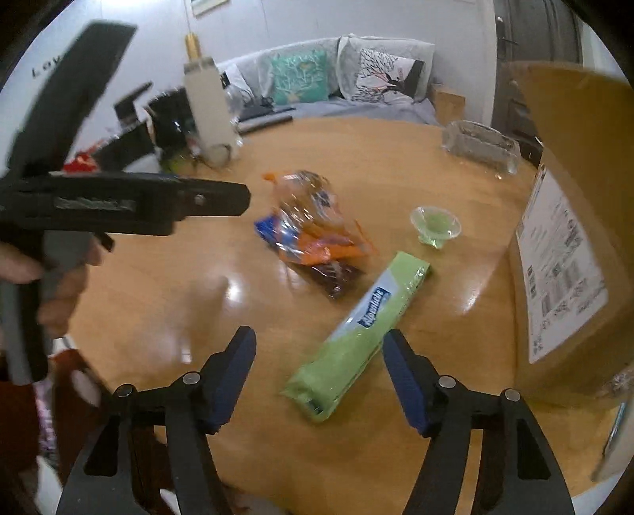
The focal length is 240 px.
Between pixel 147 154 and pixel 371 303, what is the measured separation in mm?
533

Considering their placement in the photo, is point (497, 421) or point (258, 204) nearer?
point (497, 421)

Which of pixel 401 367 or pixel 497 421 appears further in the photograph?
pixel 401 367

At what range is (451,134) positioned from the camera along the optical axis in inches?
12.86

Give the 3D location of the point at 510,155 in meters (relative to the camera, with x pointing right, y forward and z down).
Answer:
(0.318, 0.271, -0.188)

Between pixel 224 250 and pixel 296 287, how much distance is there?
0.09 m

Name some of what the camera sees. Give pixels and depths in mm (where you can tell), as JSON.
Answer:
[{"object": "box", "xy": [575, 238]}, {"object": "long green snack pack", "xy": [359, 335], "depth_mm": 137}]

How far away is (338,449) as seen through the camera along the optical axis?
0.353 feet

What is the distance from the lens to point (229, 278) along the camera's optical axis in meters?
0.20

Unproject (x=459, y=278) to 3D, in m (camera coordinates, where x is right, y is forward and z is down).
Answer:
(0.116, 0.174, 0.007)

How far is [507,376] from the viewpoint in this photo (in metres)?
0.12

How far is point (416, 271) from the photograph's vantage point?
166 mm

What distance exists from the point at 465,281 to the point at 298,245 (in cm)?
13.9

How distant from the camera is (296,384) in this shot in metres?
0.12

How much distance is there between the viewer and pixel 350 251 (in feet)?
0.61

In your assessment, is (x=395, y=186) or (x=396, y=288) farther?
(x=395, y=186)

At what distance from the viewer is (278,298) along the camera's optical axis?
181mm

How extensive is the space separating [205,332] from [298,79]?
1.62 m
